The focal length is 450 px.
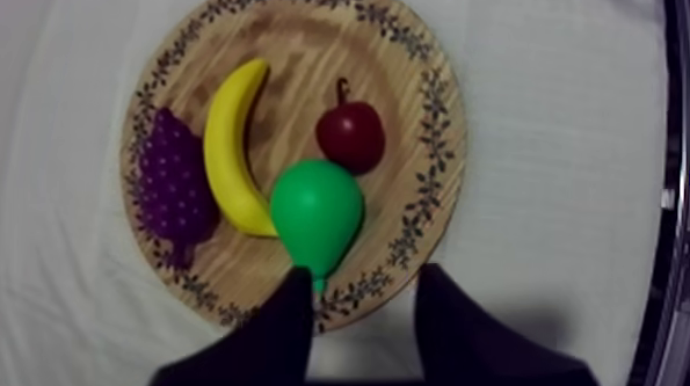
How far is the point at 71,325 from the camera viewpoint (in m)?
0.434

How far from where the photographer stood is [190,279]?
0.386 meters

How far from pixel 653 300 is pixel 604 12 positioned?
0.248m

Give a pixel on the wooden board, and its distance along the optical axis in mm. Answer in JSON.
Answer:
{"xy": [311, 29], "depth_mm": 381}

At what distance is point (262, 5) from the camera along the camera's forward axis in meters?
0.390

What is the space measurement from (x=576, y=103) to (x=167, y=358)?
440mm

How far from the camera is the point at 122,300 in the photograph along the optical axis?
416 millimetres

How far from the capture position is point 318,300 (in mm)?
353

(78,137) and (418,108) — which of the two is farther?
(78,137)

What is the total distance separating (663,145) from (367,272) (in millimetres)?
270

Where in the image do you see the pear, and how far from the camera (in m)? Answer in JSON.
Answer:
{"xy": [316, 211], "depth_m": 0.310}

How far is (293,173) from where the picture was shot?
31.6 centimetres

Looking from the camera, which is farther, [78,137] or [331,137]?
[78,137]

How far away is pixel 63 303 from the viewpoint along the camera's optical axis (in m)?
0.439

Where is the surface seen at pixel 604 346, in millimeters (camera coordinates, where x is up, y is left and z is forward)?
(-124, -208, 301)

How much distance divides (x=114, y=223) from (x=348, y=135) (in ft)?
0.898

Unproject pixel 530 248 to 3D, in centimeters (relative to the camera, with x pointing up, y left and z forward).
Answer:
(-4.3, -14.3, 32.4)

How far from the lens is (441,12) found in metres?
0.357

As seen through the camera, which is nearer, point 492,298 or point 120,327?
point 492,298
